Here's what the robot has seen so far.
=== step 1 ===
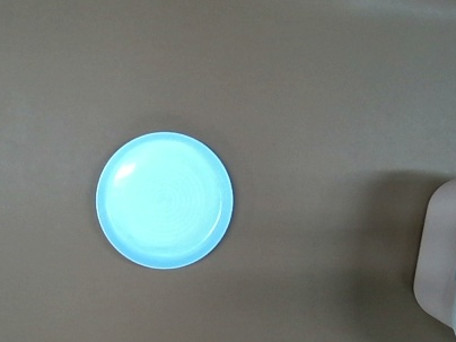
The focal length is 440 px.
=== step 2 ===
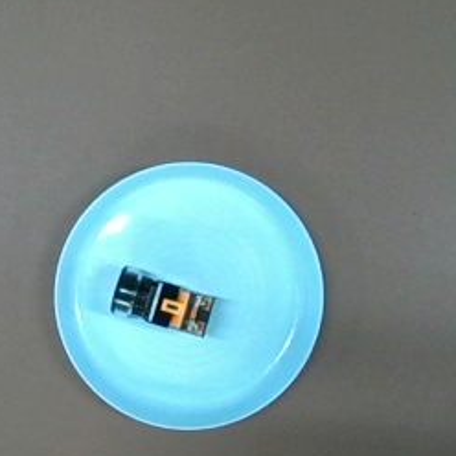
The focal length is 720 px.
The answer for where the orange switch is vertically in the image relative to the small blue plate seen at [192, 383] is up.
